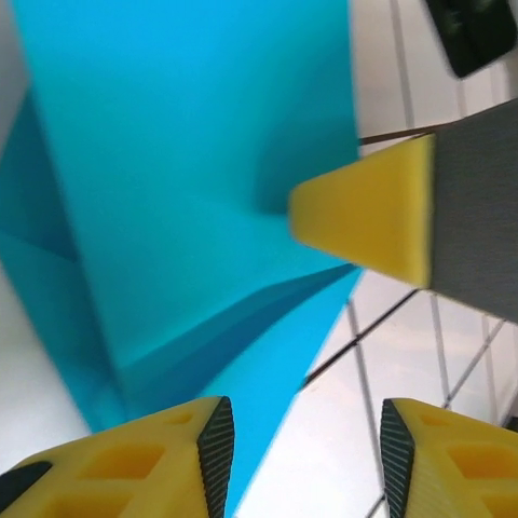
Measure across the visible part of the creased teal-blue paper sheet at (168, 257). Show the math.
Physical size ≈ 9.2 cm
Edge pixels: (0, 257), (330, 257)
Apparent size = 330 − 0 = 330 px
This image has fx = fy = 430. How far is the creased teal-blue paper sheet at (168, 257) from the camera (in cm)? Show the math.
Depth = focal length × physical size ÷ apparent size = 430 × 9.2 ÷ 330 = 12.0 cm
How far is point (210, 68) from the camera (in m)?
0.115
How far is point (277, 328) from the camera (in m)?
0.134
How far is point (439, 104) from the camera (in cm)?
31.2
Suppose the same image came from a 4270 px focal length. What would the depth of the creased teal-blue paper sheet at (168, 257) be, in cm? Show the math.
Depth = focal length × physical size ÷ apparent size = 4270 × 9.2 ÷ 330 = 119.0 cm
